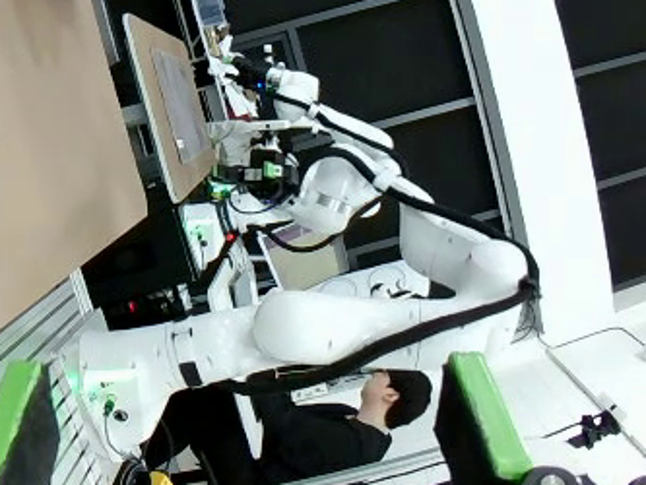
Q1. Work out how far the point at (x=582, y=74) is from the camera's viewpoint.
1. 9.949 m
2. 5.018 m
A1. 2. 5.018 m

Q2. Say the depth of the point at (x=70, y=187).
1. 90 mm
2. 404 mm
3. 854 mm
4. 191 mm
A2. 3. 854 mm

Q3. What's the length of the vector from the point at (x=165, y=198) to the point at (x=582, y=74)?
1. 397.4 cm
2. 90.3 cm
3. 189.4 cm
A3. 1. 397.4 cm

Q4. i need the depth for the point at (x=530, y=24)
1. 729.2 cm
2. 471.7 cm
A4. 2. 471.7 cm

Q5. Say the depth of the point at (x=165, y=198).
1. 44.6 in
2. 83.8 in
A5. 2. 83.8 in

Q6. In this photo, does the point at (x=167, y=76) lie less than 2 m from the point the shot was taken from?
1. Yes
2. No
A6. 2. No

